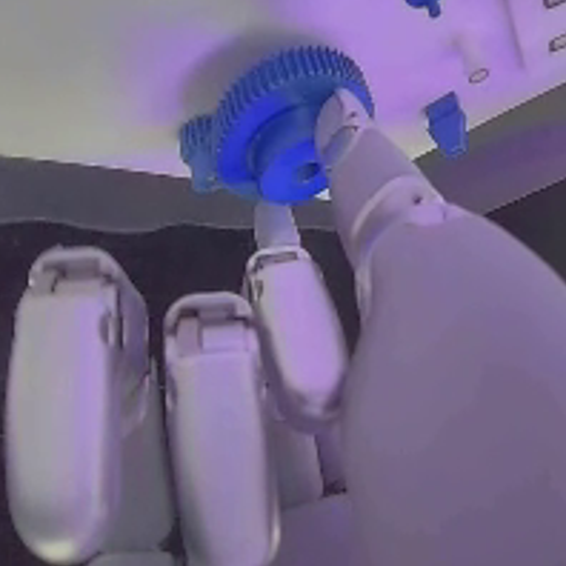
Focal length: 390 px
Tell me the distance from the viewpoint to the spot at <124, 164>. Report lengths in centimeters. 17.8 cm
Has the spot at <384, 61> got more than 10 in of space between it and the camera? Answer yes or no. no
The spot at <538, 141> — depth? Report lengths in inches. 11.9 in
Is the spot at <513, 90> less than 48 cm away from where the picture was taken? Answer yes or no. yes
